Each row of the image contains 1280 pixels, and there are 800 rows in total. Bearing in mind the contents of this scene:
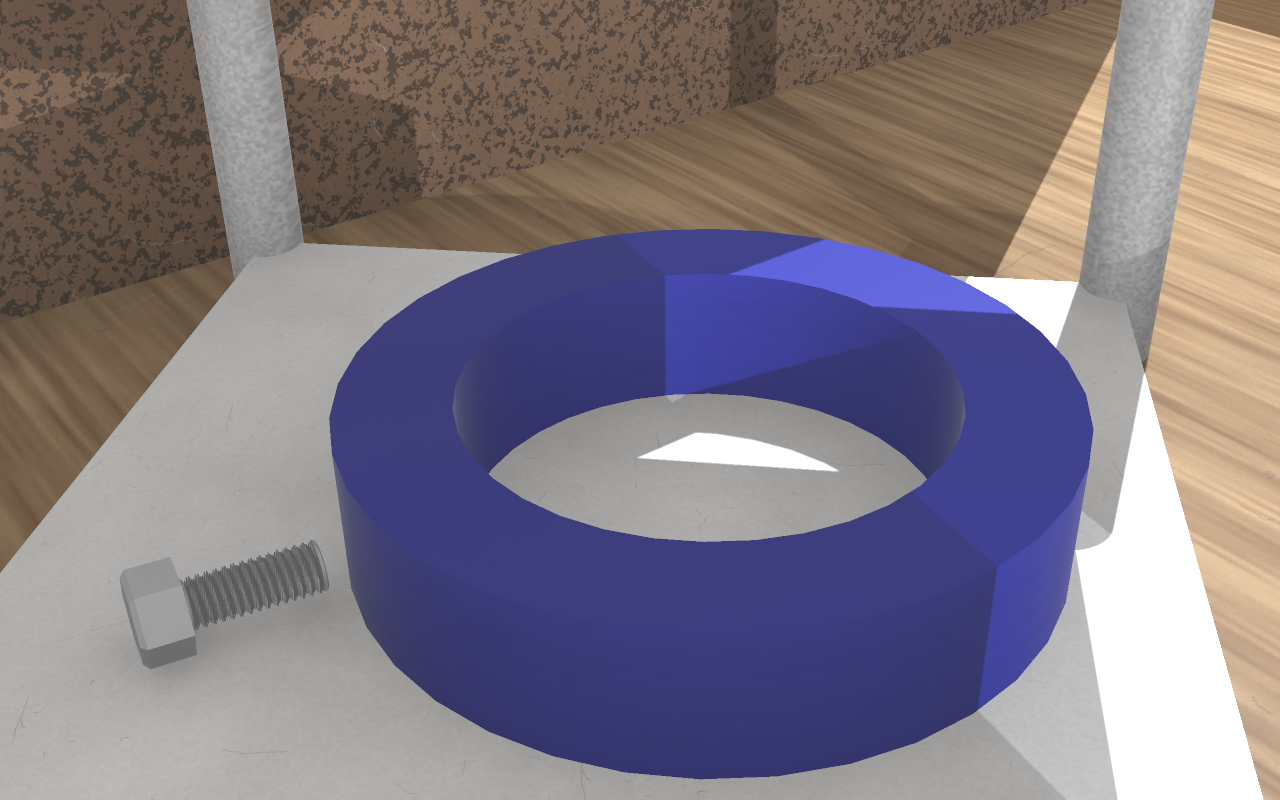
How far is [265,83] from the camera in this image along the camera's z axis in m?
0.305

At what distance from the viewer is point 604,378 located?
0.874 feet

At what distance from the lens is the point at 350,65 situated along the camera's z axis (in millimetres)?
355

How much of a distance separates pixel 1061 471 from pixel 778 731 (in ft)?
0.179

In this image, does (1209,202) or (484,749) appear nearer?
(484,749)

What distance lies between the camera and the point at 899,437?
0.254m

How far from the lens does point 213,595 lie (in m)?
0.213

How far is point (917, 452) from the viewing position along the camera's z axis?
0.821ft

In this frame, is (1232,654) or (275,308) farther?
(275,308)

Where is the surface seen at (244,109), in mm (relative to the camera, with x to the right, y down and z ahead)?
(-79, -58, 305)

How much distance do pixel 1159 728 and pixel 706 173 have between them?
8.88 inches

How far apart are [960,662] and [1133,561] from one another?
0.049 meters

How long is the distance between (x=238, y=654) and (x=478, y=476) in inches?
1.70

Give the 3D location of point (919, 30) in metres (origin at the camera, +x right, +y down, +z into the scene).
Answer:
(0.086, -0.114, 0.468)

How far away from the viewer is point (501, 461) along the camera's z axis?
0.255 meters

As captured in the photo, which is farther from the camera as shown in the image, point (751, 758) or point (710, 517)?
point (710, 517)

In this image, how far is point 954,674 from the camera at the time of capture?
19.5 centimetres
